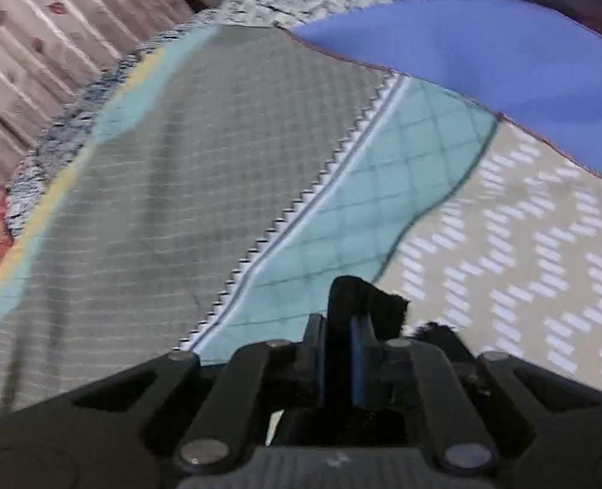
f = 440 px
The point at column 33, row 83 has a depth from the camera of 86.3 centimeters.
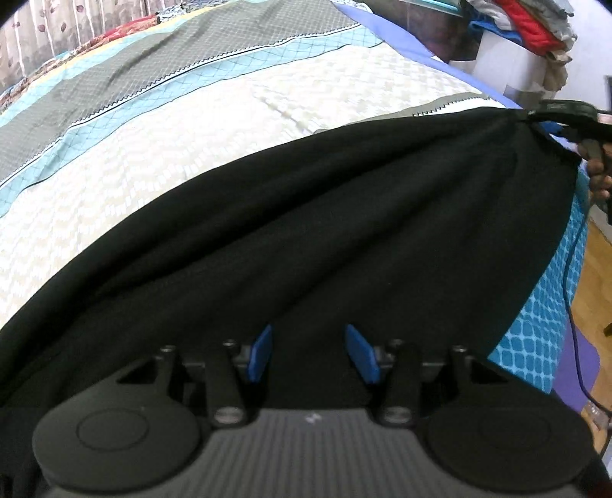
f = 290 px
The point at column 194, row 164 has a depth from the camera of 23.5 centimeters.
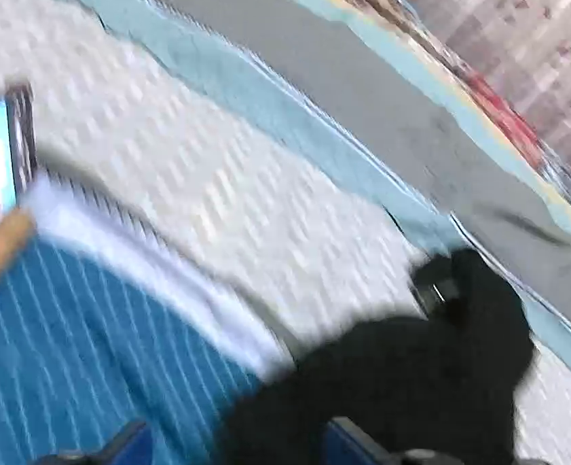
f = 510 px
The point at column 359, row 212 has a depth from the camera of 58.2 centimeters.
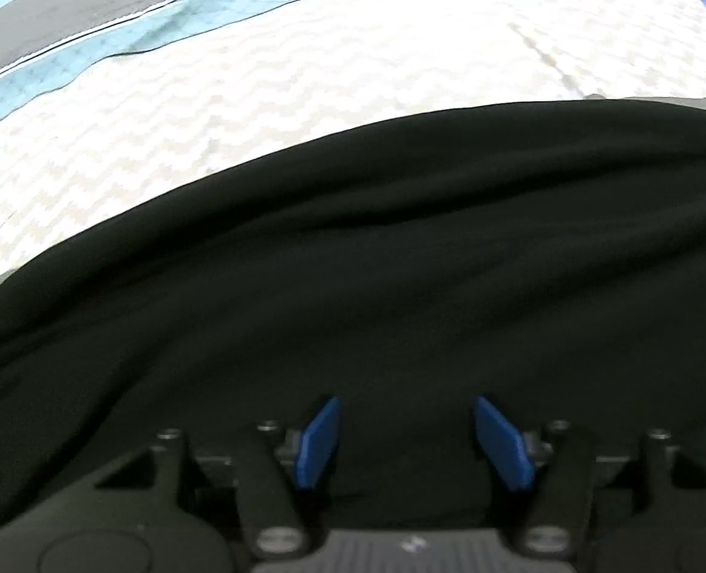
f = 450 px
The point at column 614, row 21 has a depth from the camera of 32.8 centimeters.
